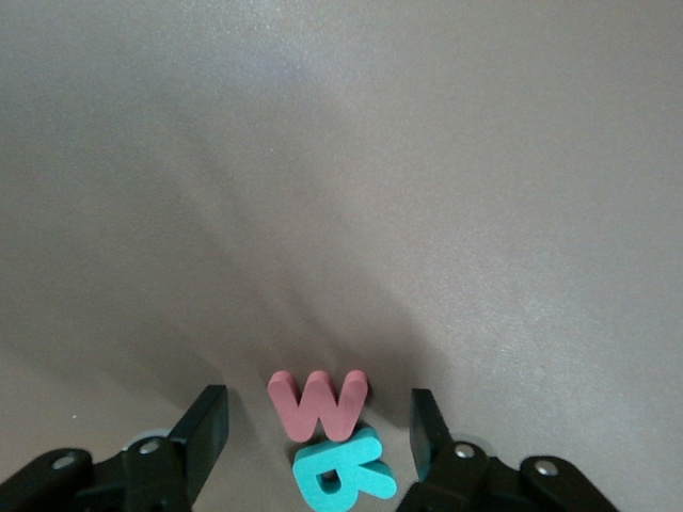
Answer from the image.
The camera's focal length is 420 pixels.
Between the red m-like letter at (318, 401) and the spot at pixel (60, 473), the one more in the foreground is the spot at pixel (60, 473).
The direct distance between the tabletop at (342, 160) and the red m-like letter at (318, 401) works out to 9 centimeters.
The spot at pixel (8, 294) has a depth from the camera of 15 centimeters.
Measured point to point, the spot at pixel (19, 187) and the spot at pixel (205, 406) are 10 centimeters apart.
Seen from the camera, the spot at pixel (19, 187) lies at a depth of 15 centimeters.
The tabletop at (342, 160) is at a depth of 14 centimeters.
